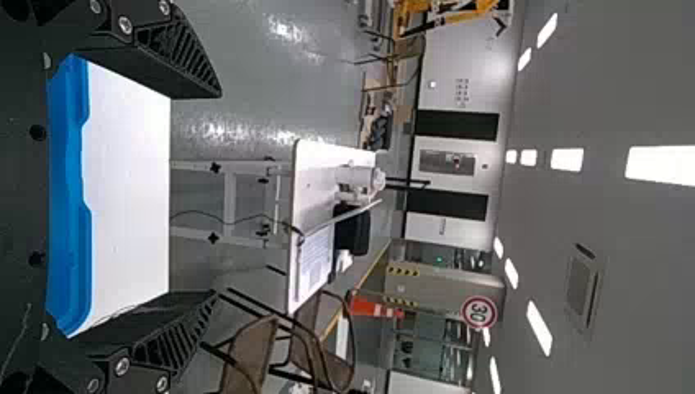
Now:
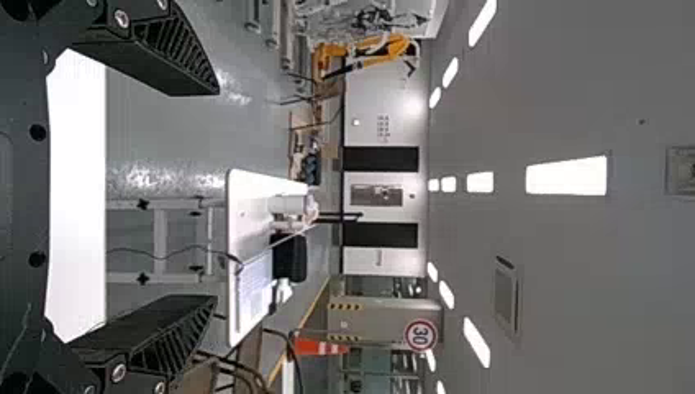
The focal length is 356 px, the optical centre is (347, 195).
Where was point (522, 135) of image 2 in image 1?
[628, 109]
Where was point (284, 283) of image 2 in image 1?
[344, 253]
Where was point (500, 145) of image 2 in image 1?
[598, 119]
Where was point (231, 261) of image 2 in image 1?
[294, 233]
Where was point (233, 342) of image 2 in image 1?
[291, 309]
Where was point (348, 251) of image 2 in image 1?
[411, 217]
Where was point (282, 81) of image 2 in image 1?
[358, 39]
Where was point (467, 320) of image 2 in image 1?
[532, 304]
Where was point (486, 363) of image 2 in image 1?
[547, 351]
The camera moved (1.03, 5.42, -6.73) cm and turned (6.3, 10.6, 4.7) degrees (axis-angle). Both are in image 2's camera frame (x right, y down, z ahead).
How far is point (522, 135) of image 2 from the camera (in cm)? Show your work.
Same point in image 1: (628, 109)
Lens distortion: small
Without the rotation = (628, 109) rotated by (-6.3, -10.6, -4.7) degrees = (524, 140)
Disparity in y = 140 - 135 = 5 px, too small to triangulate
Depth by eye ≈ 387.0 cm
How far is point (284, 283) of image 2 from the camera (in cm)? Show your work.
Same point in image 1: (344, 253)
Lens distortion: small
Without the rotation = (344, 253) rotated by (-6.3, -10.6, -4.7) degrees = (283, 298)
Disparity in y = 298 - 283 = 15 px
Pixels from centre = 298 - 195 = 103 px
Depth = (focal length × move down - pixels from centre × move ahead) / disparity = (356 × 5.42 - 103 × (-6.73)) / 15 = (1929.52 - (-693.19)) / 15 = 2622.71 / 15 = 174.8 cm
